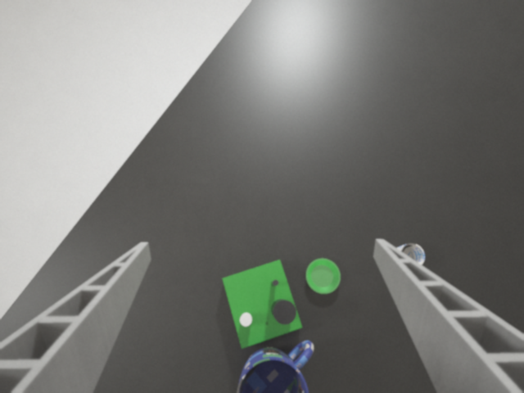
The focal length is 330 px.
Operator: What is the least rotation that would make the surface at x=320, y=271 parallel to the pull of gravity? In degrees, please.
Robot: 90°
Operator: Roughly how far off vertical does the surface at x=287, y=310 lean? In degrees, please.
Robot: 90°
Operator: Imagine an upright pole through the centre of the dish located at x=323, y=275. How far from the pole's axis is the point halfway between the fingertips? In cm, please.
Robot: 9.6 cm
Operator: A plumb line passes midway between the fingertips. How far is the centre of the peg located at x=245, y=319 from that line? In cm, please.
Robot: 5.8 cm
